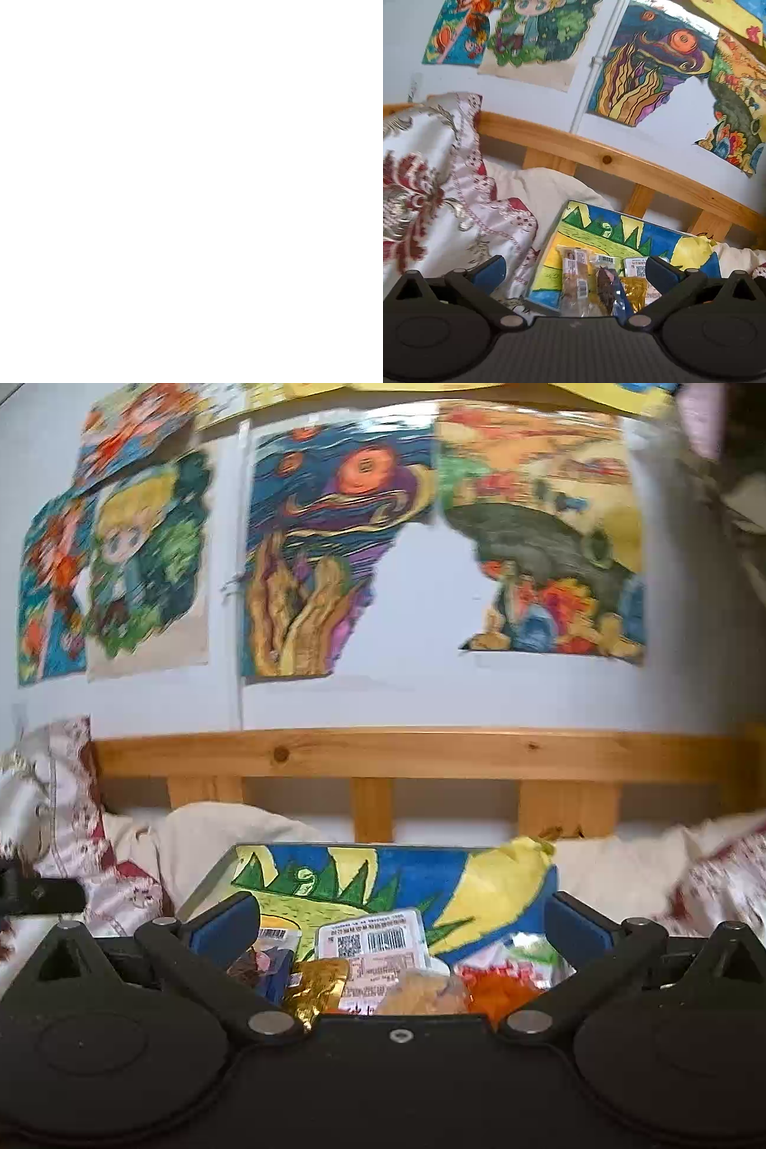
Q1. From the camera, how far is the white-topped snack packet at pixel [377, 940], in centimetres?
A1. 36.5 cm

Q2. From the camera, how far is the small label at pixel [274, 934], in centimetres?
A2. 37.3 cm

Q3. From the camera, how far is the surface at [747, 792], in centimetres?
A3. 41.6 cm

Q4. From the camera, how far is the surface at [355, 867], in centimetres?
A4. 46.6 cm

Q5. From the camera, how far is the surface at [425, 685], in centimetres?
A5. 53.7 cm

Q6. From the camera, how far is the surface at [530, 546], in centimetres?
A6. 47.5 cm

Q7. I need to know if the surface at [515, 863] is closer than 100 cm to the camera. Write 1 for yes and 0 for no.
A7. 1

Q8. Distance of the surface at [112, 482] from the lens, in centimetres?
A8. 54.8 cm

